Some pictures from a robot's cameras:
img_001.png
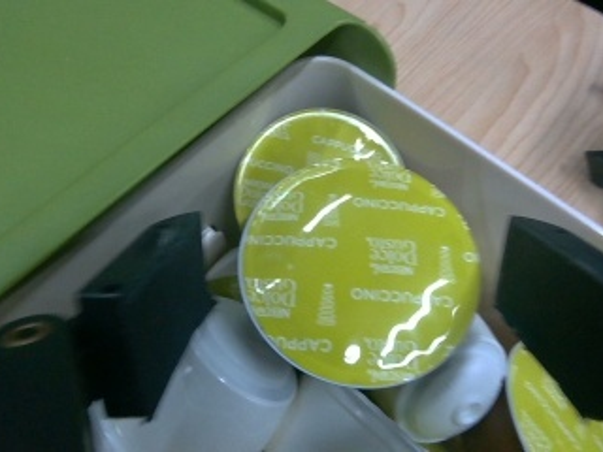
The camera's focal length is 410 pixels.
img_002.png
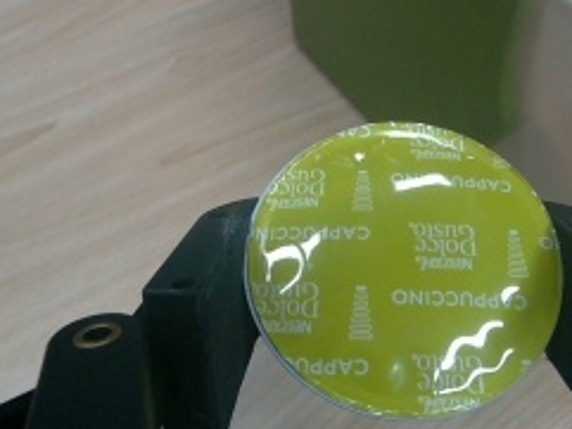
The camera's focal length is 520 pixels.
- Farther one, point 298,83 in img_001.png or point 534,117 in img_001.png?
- Point 534,117 in img_001.png
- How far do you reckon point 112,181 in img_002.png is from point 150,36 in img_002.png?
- Around 10.2 centimeters
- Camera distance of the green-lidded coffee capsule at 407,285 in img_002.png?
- Around 7.3 centimeters
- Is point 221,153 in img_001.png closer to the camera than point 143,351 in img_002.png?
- No
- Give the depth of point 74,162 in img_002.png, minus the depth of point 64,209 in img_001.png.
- 18.0 centimeters
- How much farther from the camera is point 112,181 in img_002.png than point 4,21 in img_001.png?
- 14.2 centimeters
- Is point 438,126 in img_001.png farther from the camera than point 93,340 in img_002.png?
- Yes
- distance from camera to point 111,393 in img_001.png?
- Around 6.5 centimeters
